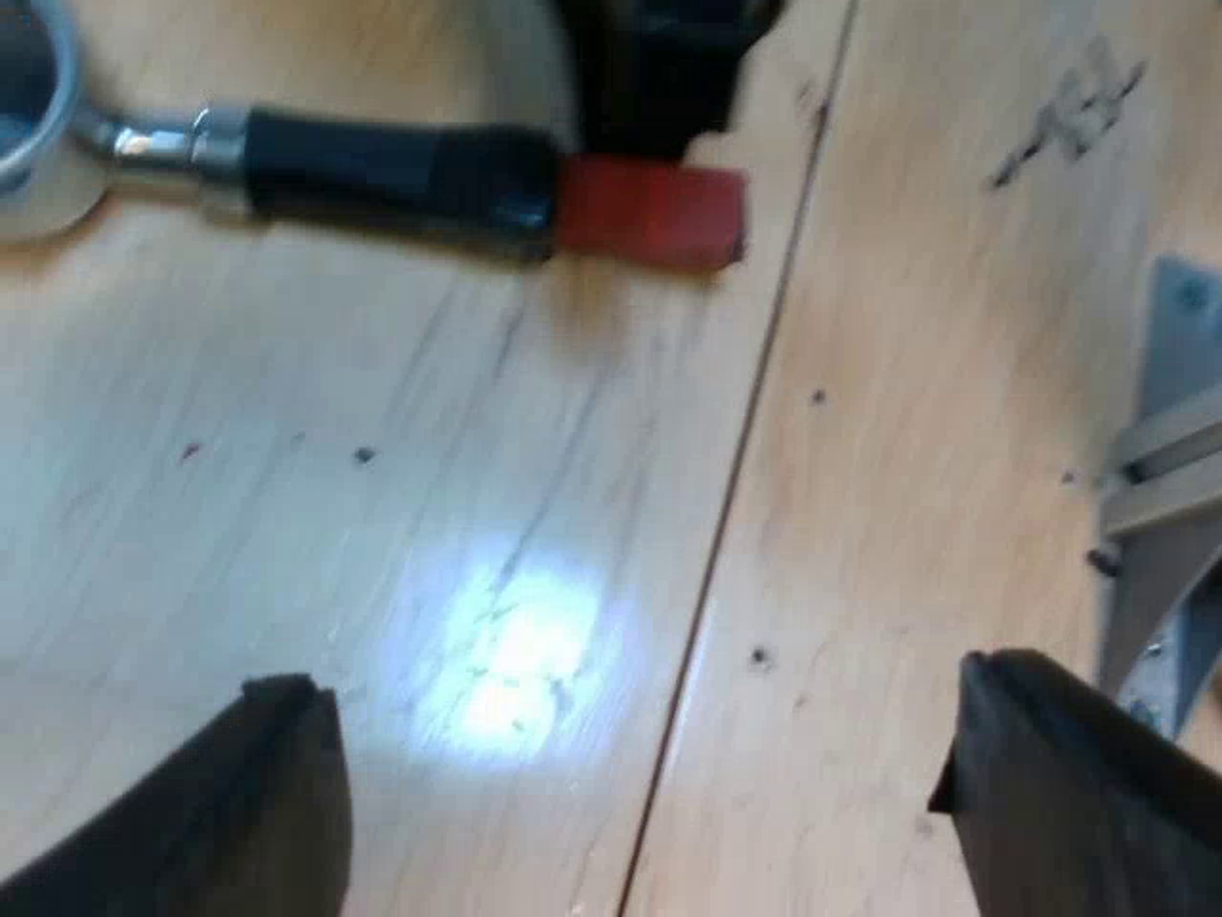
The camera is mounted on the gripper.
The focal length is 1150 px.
**Question:** What's the real length of the black handle located at (472, 186), longest dimension? No need to be exact.
**Answer:** 0.07 meters.

**Question:** More than 0.06 meters wide: is that true of the black handle located at (472, 186)?
**Answer:** Nope.

